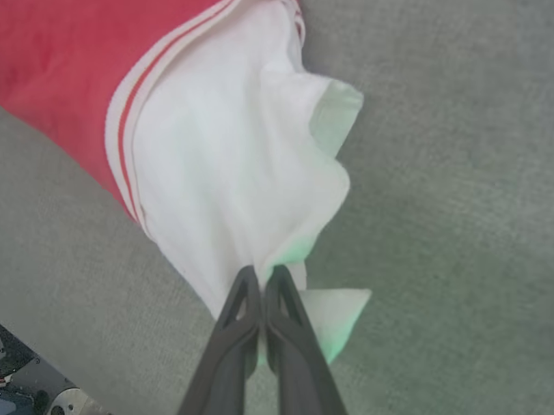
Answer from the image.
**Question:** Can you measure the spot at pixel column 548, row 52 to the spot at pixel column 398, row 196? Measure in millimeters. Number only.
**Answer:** 81

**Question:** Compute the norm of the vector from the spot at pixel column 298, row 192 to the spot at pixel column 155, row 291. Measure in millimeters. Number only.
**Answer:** 103

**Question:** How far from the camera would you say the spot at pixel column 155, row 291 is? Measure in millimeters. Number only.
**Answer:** 177

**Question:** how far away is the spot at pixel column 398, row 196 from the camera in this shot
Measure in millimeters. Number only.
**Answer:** 145

